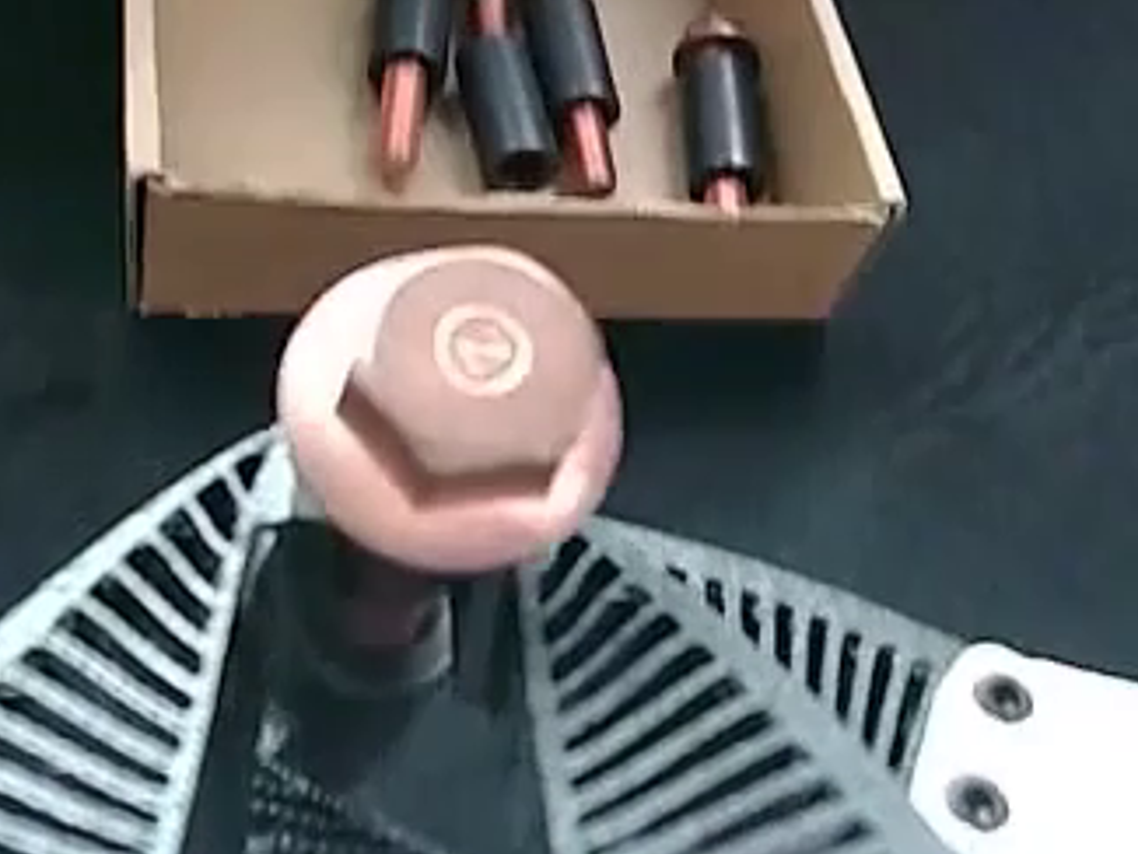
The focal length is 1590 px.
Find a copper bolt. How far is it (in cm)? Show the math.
Location: (446, 383)
Opposite edges: (400, 256), (503, 565)
Size in pixels = sqrt((503 - 400)**2 + (565 - 256)**2) = 326 px
Physical size ~ 2.3 cm
Distance from the camera = focal length * physical size / size in pixels = 1590 * 2.3 / 326 = 11.2 cm
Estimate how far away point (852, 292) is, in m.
0.371
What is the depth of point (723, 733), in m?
0.098
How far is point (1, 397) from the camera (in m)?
0.305
